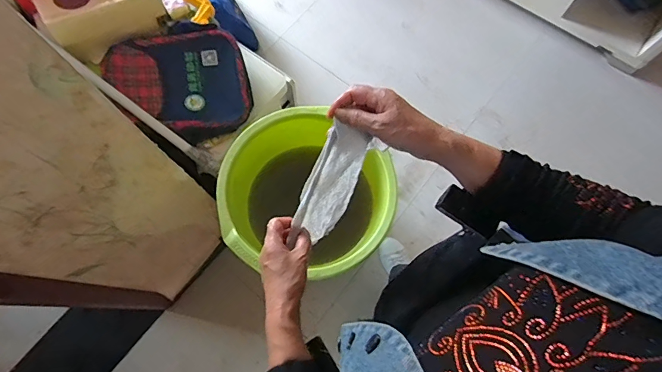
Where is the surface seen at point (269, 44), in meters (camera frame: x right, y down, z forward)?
(-0.236, -0.547, 1.611)

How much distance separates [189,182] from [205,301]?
1.709ft

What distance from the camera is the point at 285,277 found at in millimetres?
486

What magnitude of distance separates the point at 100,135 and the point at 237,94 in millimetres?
454

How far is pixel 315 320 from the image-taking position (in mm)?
1383

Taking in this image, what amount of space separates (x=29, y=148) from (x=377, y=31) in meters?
1.346

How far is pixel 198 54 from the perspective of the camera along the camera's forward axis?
1.029 meters

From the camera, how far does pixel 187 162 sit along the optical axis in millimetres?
959

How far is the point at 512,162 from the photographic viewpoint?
41.8cm

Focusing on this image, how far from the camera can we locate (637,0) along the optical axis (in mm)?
1403

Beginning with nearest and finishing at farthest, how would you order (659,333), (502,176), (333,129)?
(659,333), (502,176), (333,129)

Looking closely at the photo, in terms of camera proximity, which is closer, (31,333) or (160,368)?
(160,368)

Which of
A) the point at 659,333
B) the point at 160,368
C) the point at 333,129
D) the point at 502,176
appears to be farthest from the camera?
the point at 160,368

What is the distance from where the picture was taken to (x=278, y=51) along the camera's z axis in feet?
5.288

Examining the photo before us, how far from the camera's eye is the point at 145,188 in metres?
0.822

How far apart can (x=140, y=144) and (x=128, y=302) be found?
0.526m

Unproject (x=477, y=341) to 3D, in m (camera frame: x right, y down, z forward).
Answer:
(0.097, 0.103, 0.276)

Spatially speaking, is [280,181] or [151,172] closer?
[151,172]

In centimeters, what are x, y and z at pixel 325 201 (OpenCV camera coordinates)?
(-0.6, 2.0, 52.6)

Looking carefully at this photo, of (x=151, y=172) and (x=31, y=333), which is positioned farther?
(x=31, y=333)

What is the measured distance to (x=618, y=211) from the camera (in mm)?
377

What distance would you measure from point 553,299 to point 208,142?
0.897 meters

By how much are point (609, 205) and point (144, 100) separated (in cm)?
95.0
